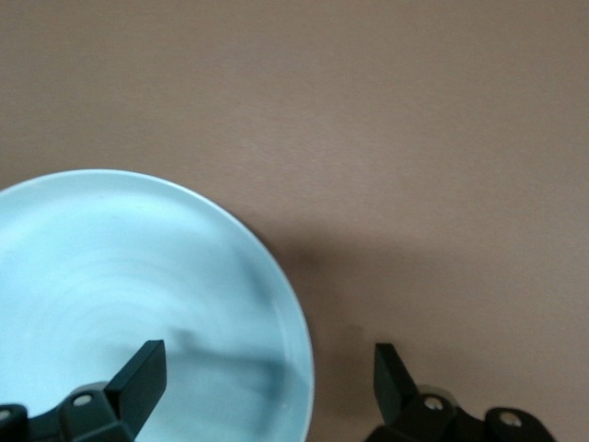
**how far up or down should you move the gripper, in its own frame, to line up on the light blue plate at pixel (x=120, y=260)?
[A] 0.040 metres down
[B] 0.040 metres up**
B

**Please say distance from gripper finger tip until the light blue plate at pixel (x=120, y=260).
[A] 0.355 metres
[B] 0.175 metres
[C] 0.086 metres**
C

